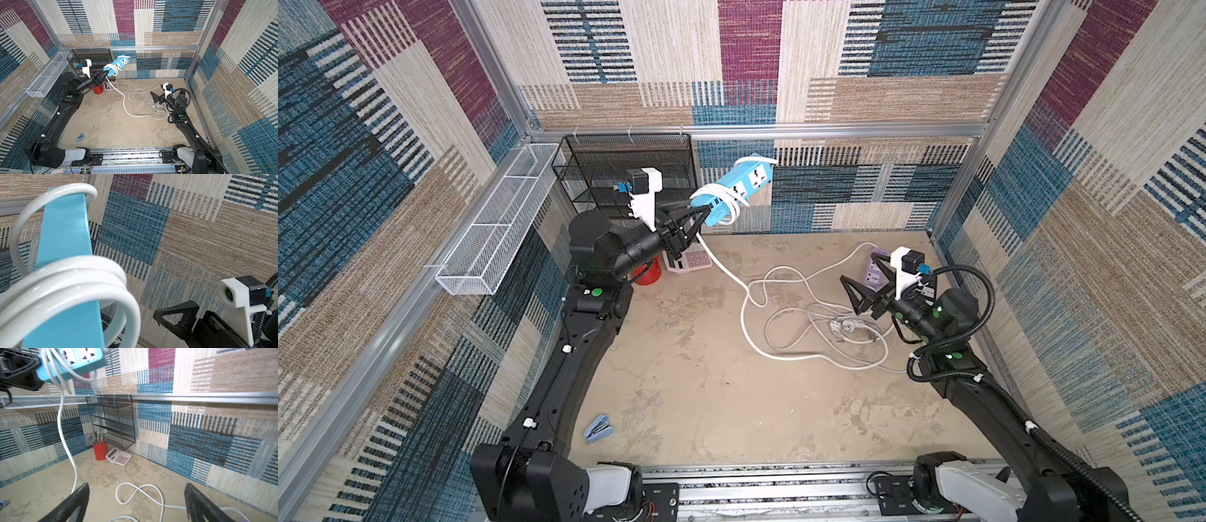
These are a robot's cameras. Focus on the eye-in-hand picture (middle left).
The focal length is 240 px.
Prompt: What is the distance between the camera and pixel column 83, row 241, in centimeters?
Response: 14.2 centimeters

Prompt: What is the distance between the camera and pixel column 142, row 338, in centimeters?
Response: 94.6 centimeters

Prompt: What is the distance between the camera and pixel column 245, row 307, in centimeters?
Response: 41.2 centimeters

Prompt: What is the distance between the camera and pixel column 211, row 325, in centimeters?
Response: 47.6 centimeters

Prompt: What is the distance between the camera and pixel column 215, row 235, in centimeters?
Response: 78.1 centimeters

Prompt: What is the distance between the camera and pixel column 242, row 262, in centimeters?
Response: 78.3 centimeters

